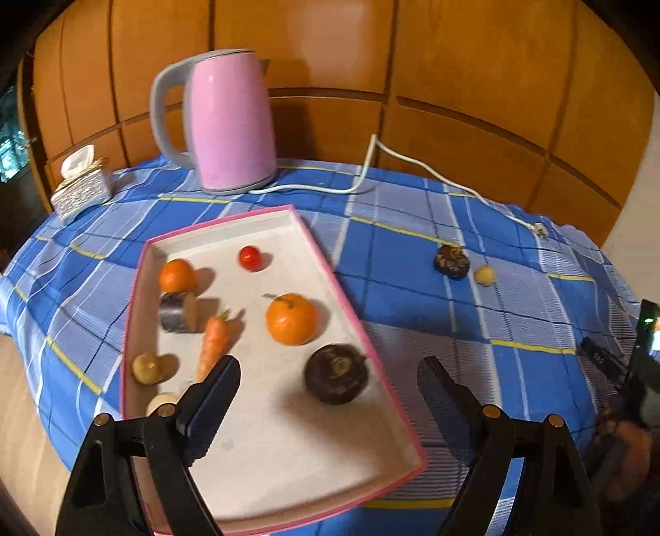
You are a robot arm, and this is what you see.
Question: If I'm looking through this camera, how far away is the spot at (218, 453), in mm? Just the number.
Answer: 135

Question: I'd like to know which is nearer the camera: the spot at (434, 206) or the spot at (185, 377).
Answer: spot at (185, 377)

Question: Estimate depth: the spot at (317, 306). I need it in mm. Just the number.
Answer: 226

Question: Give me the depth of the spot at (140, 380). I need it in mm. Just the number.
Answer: 148

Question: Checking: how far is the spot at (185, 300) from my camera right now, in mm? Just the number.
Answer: 182

